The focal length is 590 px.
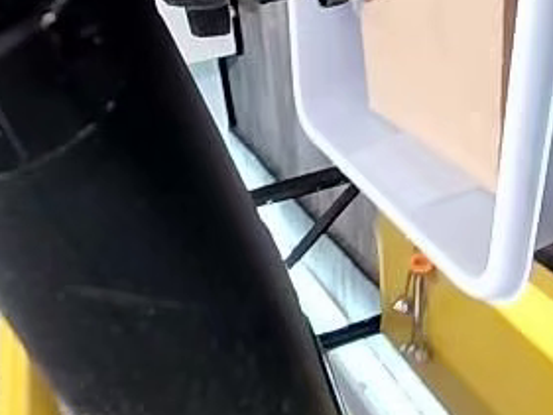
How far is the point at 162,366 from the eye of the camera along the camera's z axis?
71mm

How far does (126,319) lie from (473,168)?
0.560 m

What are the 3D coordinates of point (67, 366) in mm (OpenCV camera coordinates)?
(-24, 18, 70)

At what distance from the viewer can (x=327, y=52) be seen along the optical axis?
2.384ft

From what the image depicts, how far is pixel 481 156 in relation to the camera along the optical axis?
56.9 cm

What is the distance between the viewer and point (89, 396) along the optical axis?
7.3 cm

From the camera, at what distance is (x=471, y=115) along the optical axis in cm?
55.8

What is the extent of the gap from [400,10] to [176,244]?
23.22 inches

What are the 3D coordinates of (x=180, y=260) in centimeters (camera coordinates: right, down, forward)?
(-1.0, 0.6, 6.5)

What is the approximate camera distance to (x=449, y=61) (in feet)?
1.835

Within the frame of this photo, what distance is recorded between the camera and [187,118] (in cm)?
6.4

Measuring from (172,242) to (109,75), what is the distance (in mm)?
19

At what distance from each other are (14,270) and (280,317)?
0.110 feet

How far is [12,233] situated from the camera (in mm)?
58

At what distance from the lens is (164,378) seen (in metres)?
0.072

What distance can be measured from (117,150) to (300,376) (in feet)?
0.139

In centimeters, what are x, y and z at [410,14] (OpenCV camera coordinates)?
(13.4, -19.4, 58.8)
